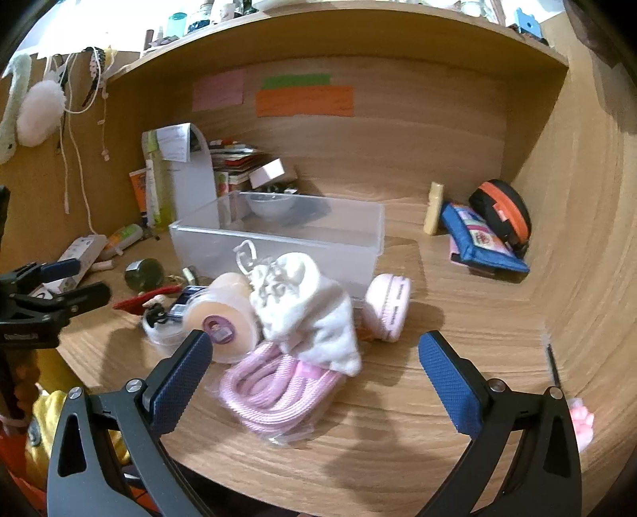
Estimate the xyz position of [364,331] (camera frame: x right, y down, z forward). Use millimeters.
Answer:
(44, 60, 211)

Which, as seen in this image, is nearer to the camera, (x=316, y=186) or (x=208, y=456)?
(x=208, y=456)

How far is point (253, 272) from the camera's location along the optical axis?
196mm

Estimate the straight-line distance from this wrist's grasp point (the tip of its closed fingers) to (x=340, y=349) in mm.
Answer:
34

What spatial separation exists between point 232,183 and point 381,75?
35.5cm

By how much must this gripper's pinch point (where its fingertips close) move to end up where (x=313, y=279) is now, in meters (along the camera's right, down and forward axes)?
(-0.002, -0.027, 0.037)

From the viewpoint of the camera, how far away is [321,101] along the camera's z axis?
0.405 meters

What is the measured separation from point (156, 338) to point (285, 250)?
0.155 metres

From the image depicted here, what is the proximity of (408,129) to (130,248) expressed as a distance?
58.5 cm

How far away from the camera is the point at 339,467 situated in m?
0.122

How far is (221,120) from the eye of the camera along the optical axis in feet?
1.527

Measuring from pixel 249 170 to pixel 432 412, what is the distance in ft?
1.567

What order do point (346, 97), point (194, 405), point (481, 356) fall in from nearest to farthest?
point (194, 405)
point (481, 356)
point (346, 97)

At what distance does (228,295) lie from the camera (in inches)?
7.10

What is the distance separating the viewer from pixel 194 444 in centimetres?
12.7

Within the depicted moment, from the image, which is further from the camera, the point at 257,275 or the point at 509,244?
the point at 509,244

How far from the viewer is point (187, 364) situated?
0.259ft

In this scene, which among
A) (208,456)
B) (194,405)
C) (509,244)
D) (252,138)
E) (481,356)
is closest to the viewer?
(208,456)

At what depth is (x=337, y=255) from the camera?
0.235 metres

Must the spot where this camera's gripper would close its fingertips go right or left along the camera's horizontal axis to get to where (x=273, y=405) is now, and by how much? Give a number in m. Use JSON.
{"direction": "left", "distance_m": 0.030}

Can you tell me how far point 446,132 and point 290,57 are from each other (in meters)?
0.338

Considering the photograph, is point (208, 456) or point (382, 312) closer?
point (208, 456)

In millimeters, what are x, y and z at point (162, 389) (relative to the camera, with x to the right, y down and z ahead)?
(-49, 40, 61)

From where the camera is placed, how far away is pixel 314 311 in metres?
0.156

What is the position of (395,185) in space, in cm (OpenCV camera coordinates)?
(16.1, -15.8, 45.7)

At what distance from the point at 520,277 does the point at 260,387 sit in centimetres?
41.9

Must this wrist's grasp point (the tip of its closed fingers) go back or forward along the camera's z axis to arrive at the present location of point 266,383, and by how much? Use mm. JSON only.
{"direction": "forward", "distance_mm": 41}
